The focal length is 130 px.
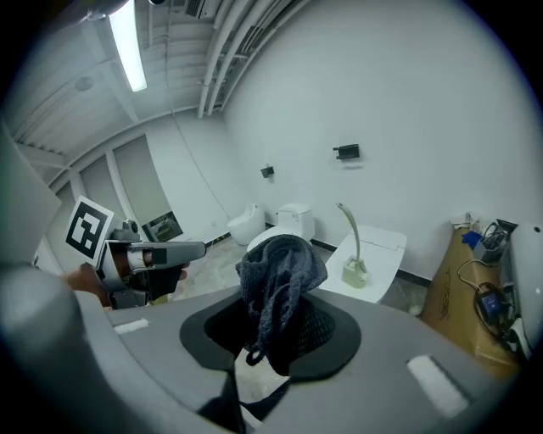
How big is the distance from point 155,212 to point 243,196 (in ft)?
5.987

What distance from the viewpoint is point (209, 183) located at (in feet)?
7.714

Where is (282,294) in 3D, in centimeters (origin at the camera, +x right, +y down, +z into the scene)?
(0.8, 5.0, 7.9)

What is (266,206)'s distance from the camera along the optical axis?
2354 mm

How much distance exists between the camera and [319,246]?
165.3 cm

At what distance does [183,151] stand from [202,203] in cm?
107.1

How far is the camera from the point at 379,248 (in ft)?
2.172

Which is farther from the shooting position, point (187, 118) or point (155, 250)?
point (187, 118)

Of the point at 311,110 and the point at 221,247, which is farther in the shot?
the point at 221,247

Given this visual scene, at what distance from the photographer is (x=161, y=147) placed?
5.609 feet

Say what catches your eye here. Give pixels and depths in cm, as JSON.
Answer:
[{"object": "toilet brush", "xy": [354, 272], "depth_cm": 51.5}]

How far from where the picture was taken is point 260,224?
2.165m

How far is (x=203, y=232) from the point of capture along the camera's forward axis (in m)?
2.457

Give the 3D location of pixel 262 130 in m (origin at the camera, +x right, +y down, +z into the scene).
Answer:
(-0.120, -1.231, 1.507)

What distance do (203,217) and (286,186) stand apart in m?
1.788

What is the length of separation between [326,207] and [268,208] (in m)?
1.212

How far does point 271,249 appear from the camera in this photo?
96 millimetres

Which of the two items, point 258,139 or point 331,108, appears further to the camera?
point 258,139
